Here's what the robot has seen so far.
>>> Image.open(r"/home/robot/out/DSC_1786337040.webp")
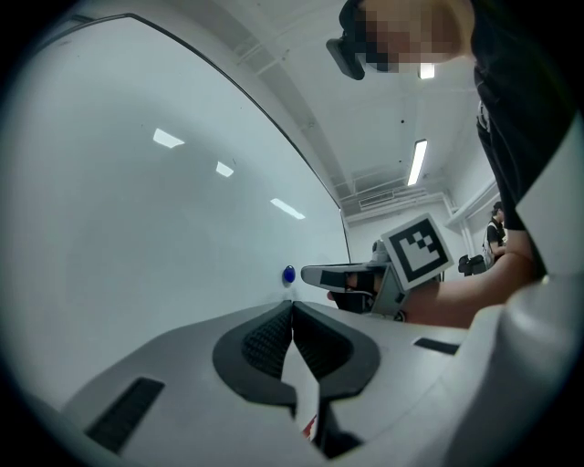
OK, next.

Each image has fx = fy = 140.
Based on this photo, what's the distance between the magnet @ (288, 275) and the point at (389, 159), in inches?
141
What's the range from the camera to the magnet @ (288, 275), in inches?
9
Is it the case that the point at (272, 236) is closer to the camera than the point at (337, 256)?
Yes.
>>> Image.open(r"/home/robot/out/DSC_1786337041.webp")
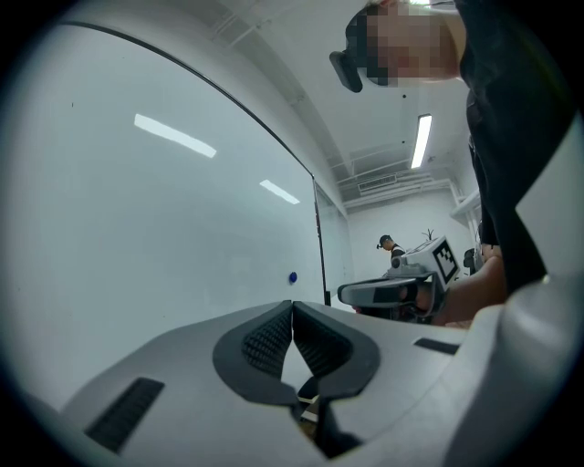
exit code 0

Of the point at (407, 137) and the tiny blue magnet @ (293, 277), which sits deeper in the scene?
point at (407, 137)
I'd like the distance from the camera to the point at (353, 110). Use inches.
65
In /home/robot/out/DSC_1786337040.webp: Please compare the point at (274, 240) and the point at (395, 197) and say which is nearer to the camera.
point at (274, 240)
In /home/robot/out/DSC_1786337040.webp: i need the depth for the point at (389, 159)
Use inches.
98
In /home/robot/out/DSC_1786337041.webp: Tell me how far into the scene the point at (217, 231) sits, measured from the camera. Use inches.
9
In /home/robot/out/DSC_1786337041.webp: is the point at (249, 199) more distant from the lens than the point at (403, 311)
Yes.
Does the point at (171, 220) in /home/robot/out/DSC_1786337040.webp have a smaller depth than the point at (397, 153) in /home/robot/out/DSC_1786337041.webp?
Yes.
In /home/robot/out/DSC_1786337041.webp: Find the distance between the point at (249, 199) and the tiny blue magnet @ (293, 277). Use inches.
9
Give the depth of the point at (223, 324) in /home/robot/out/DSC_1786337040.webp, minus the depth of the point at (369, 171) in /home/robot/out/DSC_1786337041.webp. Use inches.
-107
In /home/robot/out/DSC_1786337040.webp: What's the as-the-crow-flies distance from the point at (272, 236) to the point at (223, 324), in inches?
7
